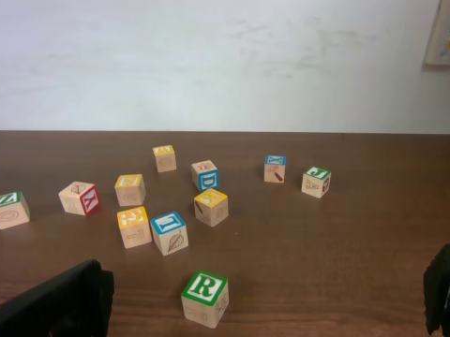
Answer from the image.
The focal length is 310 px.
Tell me whether the green-topped cube seen at (204, 296) is left or right of the end effector.
Left.

Vertical offset of the green-topped cube seen at (204, 296) w.r.t. gripper axis, end-effector frame.
Down 12.9cm.

Does the TCP fall short of the green-topped cube seen at (204, 296) after 6cm along its heading?
Yes.

